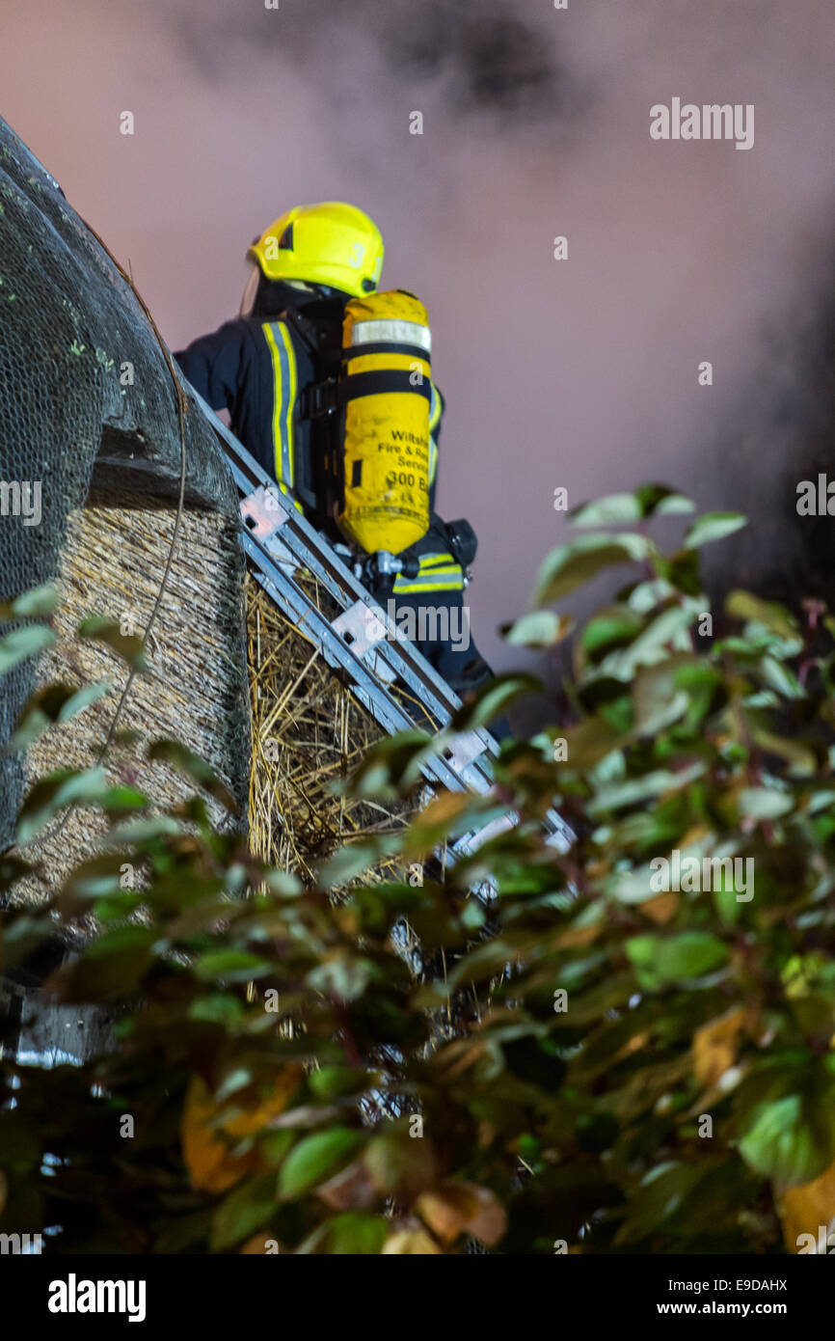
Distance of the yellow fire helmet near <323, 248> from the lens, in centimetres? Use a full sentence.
Relative to the camera, the yellow fire helmet near <323, 248> sits at a depth of 413.6 centimetres.

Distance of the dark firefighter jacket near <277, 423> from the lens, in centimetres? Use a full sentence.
Relative to the camera, the dark firefighter jacket near <277, 423> sits at a depth of 381.4 centimetres.

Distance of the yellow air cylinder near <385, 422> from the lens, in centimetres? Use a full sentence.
Relative to the camera, the yellow air cylinder near <385, 422> sits at a depth of 357.3 centimetres.

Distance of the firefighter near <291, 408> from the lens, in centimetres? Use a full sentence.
Relative to the camera, the firefighter near <291, 408> sits at a depth of 383.1 centimetres.

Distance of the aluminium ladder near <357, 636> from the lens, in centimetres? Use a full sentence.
Relative to the camera, the aluminium ladder near <357, 636> sits at a depth of 336.3 centimetres.

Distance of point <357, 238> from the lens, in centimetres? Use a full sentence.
Relative to the camera, point <357, 238> sits at a depth of 417.5 centimetres.

